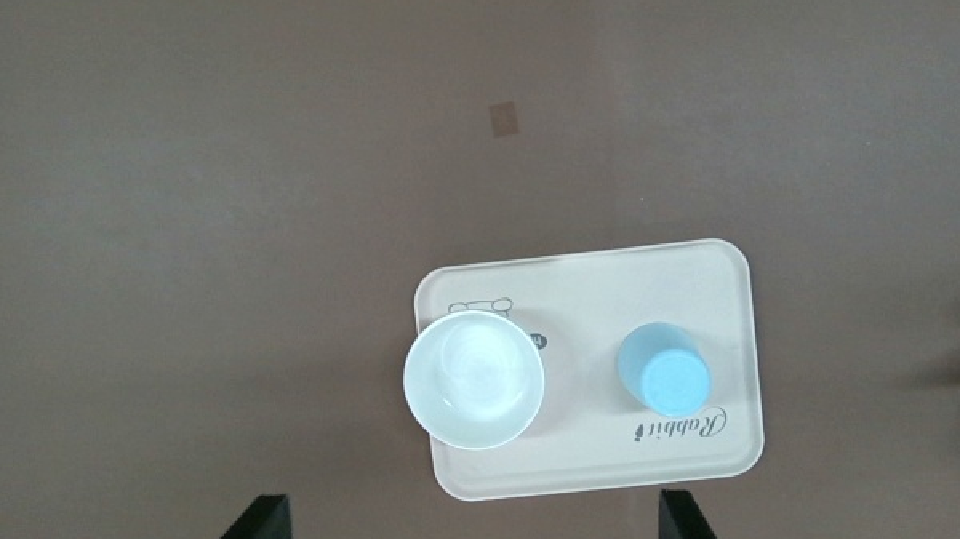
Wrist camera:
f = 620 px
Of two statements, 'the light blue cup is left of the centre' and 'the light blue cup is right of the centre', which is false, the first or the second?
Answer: the first
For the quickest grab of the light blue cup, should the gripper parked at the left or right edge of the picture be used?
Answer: right
